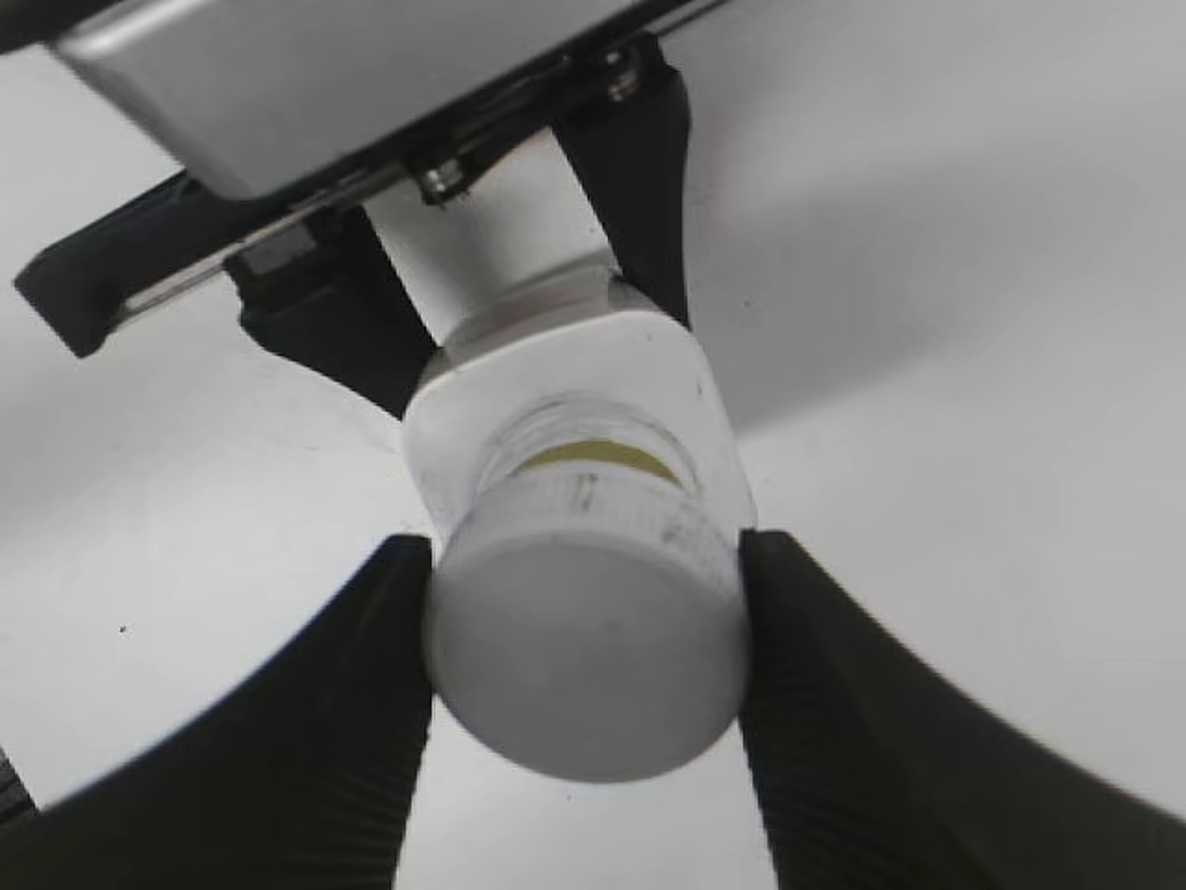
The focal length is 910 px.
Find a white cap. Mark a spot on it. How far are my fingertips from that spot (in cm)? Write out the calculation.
Where the fingertips would meet: at (588, 601), depth ~ 12.1 cm
White cap: at (586, 629), depth ~ 10.2 cm
Ahead = object depth - fingertip depth = 10.2 - 12.1 = -1.9 cm
Right of the fingertips ~ 0.0 cm
Down from the fingertips ~ -0.1 cm
Distance = sqrt(ahead**2 + right**2 + down**2) = sqrt((-1.9)**2 + 0.0**2 + (-0.1)**2) = 1.9 cm
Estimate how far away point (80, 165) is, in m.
0.244
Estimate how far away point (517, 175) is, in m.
0.244
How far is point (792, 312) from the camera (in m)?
0.251
